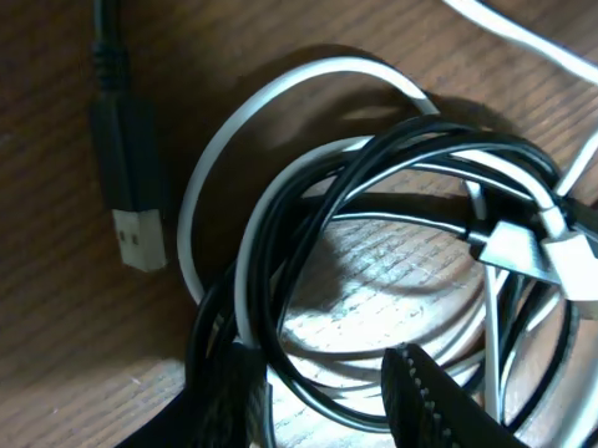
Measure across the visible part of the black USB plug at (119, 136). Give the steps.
Actual size ≈ 1.1 cm
Edge pixels: (92, 141), (153, 130)
Size in pixels = √((153 − 92)² + (141 − 130)²) = 62 px
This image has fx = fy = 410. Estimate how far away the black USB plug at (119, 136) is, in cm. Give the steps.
Depth = focal length × actual size ÷ size in pixels = 410 × 1.1 ÷ 62 = 7.3 cm
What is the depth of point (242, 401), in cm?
6.6
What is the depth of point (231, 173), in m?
0.093
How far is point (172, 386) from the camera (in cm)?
10.3
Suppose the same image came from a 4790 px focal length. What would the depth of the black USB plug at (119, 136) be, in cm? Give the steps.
Depth = focal length × actual size ÷ size in pixels = 4790 × 1.1 ÷ 62 = 85.0 cm
